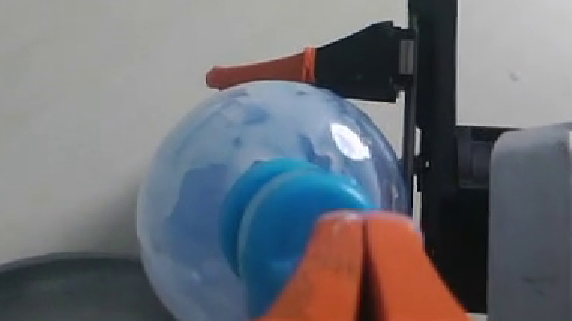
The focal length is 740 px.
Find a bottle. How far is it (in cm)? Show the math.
Pixel: (293, 138)
Endpoints: (147, 275), (363, 112)
Size in pixels = sqrt((363 - 147)^2 + (275 - 112)^2) = 271 px
Physical size ≈ 8.6 cm
Depth = focal length * physical size / size in pixels = 740 * 8.6 / 271 = 23.5 cm
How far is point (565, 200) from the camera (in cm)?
19.6
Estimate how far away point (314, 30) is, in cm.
44.9
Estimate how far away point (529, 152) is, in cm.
20.5
